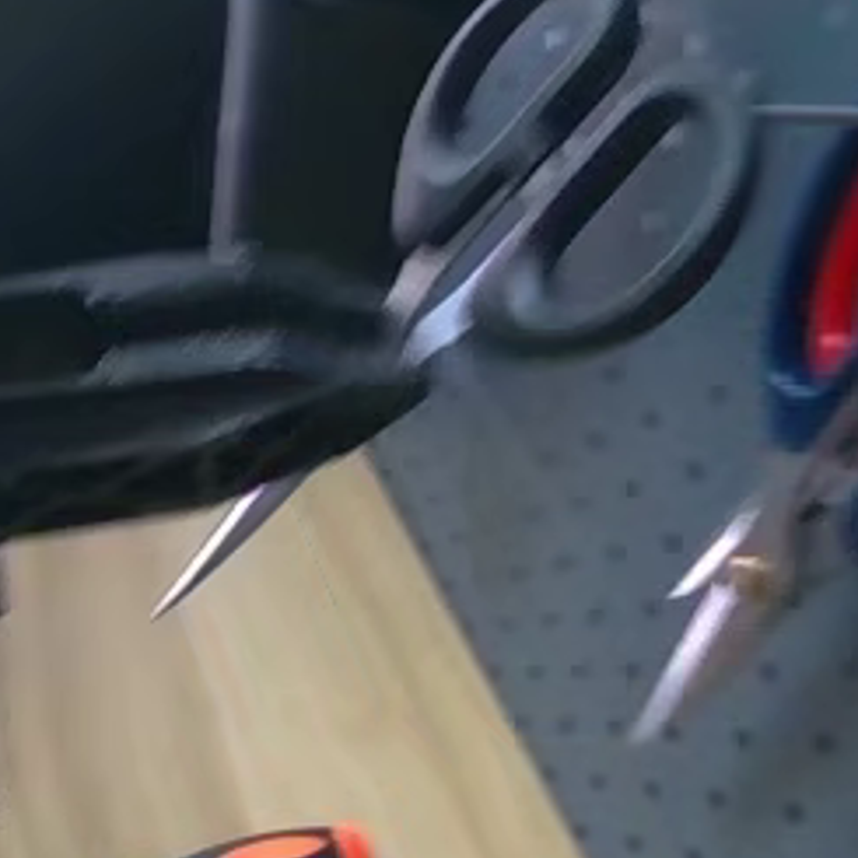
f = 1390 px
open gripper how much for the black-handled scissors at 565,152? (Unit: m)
About 0.058 meters

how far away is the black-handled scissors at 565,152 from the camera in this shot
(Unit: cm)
About 19.7 centimeters

